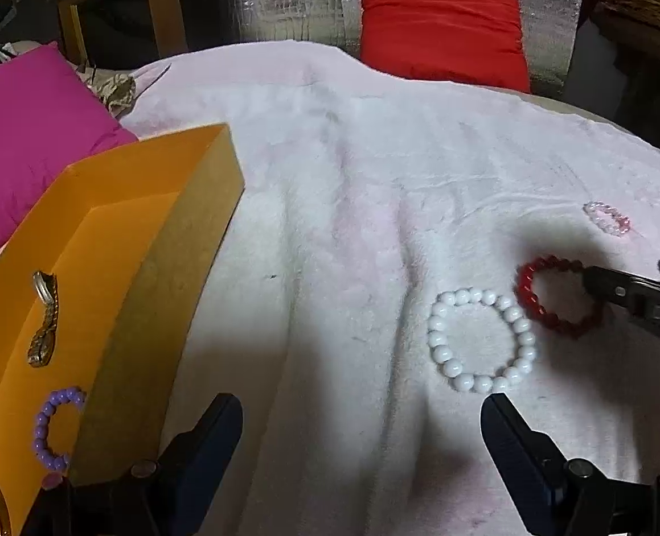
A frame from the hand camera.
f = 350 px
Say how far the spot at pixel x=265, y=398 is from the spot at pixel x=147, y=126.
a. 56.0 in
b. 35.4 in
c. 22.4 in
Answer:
c.
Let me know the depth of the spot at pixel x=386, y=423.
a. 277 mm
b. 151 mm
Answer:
b.
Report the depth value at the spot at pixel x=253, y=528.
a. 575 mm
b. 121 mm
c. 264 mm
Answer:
b.
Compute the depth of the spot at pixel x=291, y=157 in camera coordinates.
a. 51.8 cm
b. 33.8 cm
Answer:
b.
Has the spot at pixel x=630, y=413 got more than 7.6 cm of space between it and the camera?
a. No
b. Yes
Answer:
b.
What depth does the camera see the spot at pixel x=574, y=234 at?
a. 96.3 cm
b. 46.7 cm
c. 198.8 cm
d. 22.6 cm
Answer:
d.
